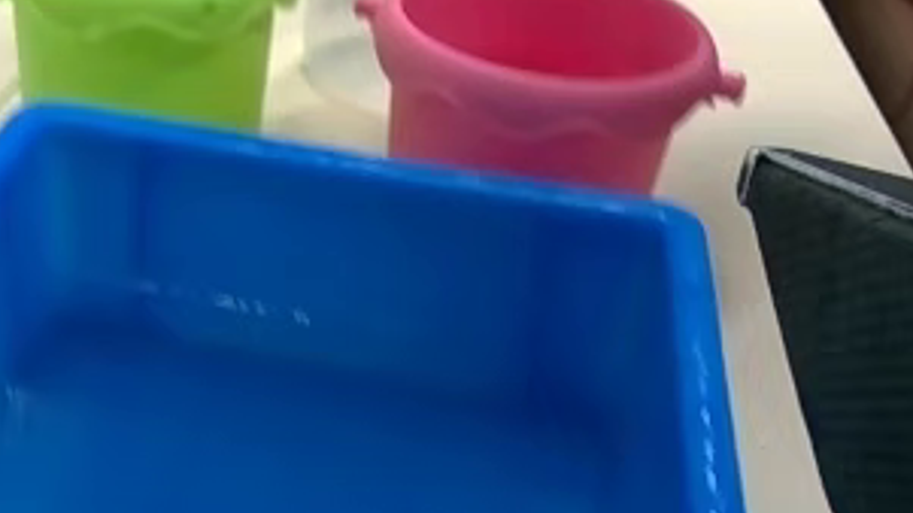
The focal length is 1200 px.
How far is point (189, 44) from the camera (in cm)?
42.7
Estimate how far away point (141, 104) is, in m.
0.435
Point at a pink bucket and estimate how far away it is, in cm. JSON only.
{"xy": [505, 92], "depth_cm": 37.2}
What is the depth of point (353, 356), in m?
0.350
